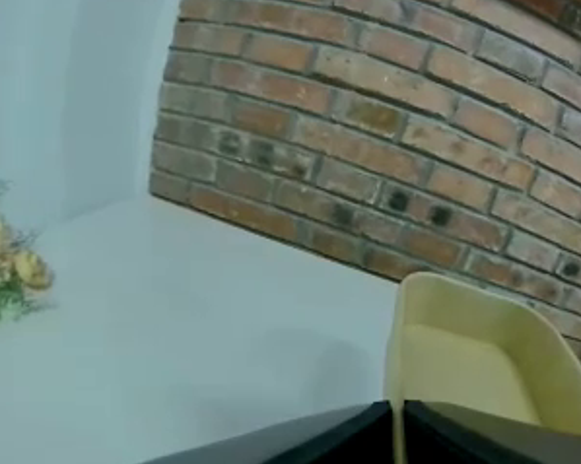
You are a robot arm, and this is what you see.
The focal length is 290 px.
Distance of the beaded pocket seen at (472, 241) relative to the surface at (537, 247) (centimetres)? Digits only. not found
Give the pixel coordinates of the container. (488, 360)
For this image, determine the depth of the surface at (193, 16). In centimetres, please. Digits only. 51.3
